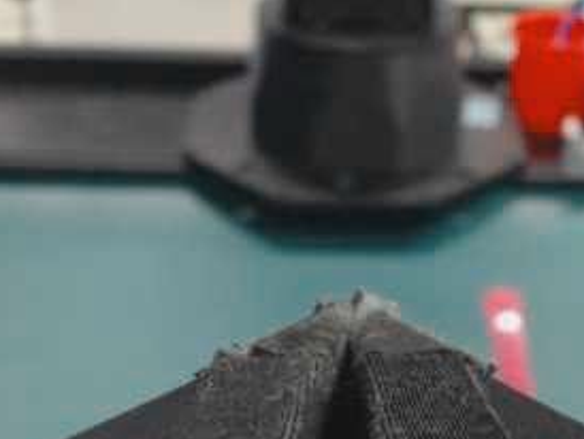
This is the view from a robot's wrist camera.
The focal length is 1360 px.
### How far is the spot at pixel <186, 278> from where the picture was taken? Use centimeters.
65.3

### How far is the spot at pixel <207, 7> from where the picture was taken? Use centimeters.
133.9

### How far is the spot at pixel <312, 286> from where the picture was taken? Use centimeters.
64.4

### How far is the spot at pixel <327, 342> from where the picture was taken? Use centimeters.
10.3

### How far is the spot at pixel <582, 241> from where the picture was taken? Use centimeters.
68.7

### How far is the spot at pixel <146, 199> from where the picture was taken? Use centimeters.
72.6

